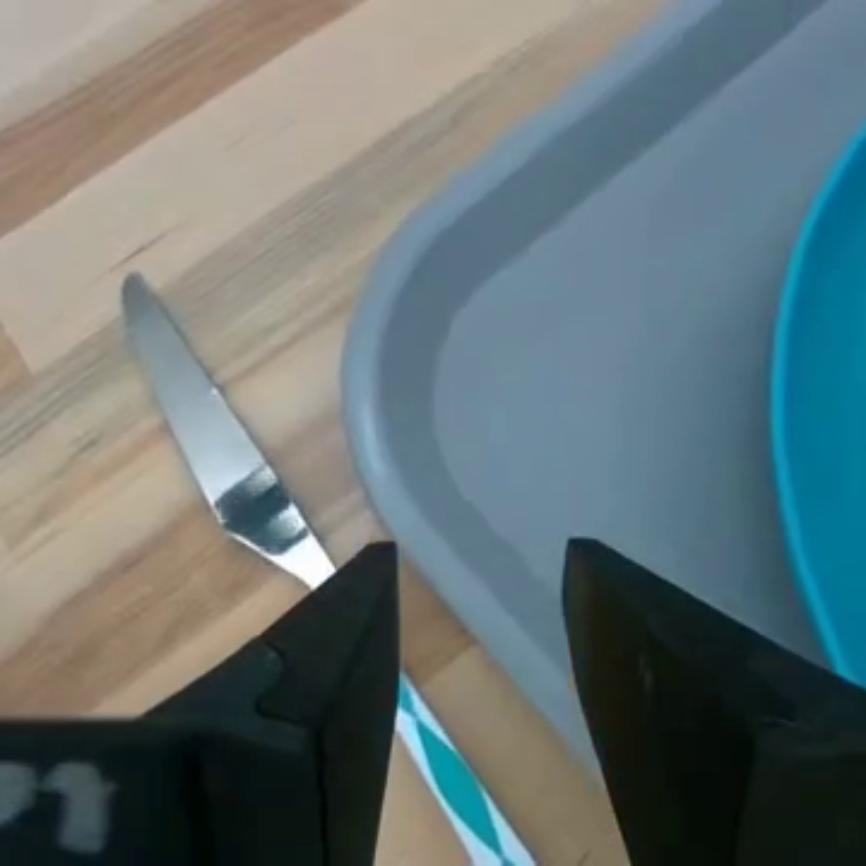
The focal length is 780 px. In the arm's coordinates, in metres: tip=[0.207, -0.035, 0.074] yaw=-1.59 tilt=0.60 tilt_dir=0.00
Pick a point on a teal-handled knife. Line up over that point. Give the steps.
Teal-handled knife: pixel (261, 518)
Spot straight below the gripper: (468, 601)
Error right in the picture ≈ -0.053 m
Error up in the picture ≈ 0.022 m
Picture right, in the arm's axes = (cos(yaw), sin(yaw)) = (cos(-1.59), sin(-1.59)) = (-0.019, -1.000)
Picture up, in the arm's axes = (-sin(yaw), cos(yaw)) = (1.000, -0.019)
Move = error right × picture right + error up × picture up = -0.053 × (-0.019, -1.000) + 0.022 × (1.000, -0.019) = (0.023, 0.053) m
New position = tip + move = (0.207, -0.035) + (0.023, 0.053) = (0.230, 0.018) m
Length of the move = √(0.023² + 0.053²) = 0.058 m
Lined up before the move (within 0.02 m)? 0.058 ≥ 0.02, so no
